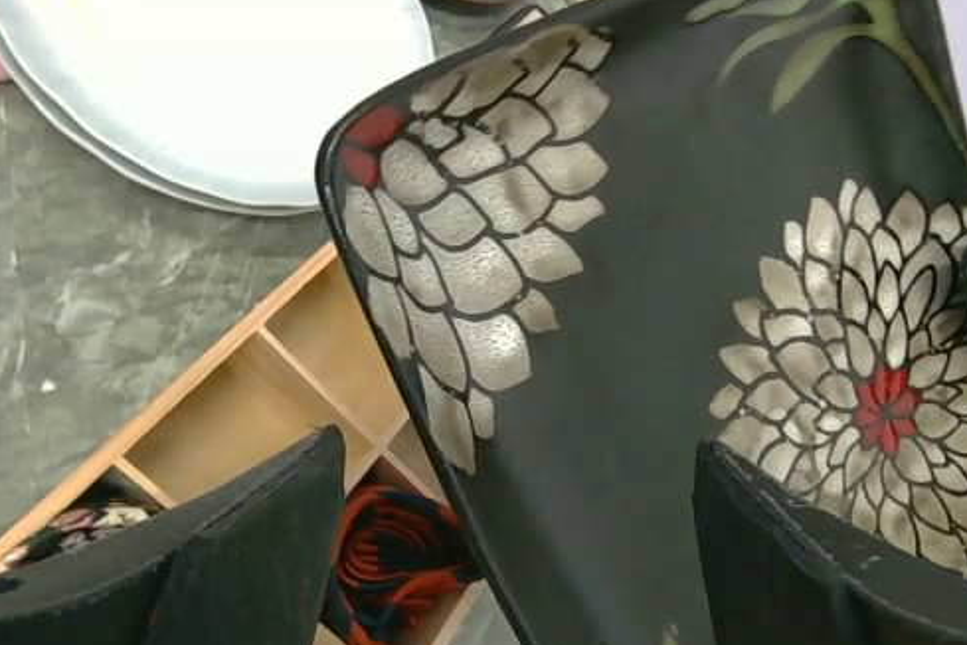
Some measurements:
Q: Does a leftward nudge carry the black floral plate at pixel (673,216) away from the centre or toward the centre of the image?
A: Toward the centre.
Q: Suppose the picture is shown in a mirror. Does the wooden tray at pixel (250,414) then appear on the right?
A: Yes.
